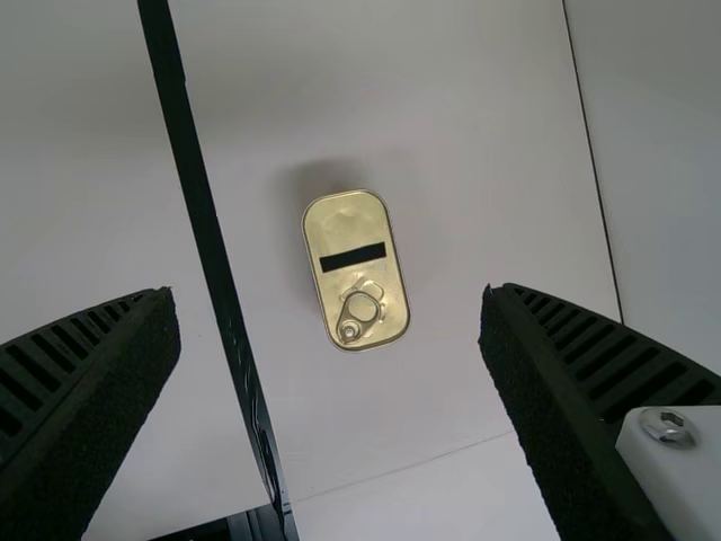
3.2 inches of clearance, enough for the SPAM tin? Yes.
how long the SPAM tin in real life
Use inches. 3.9
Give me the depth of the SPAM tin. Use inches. 11.2
